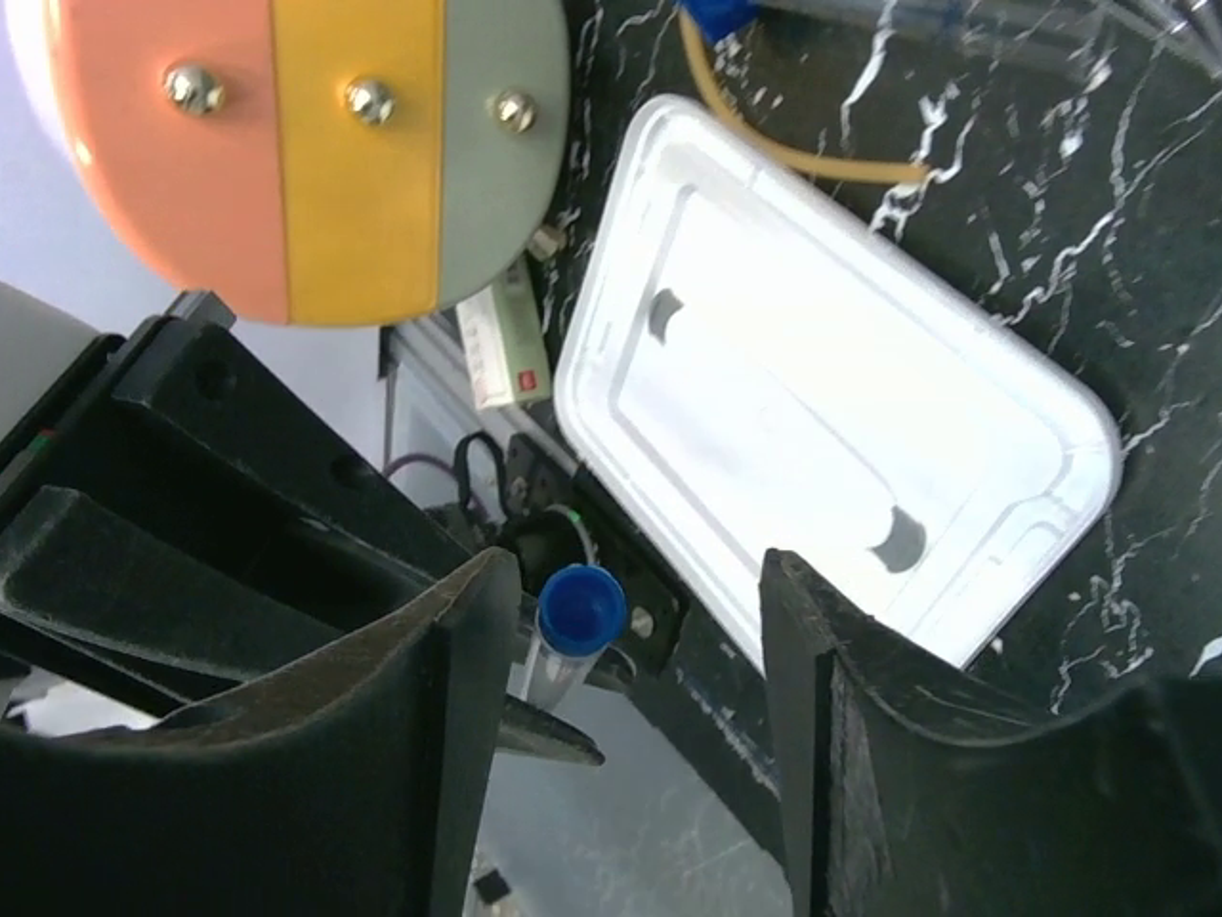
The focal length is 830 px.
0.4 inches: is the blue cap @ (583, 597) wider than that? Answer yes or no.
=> Yes.
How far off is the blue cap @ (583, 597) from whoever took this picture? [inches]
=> 7.7 inches.
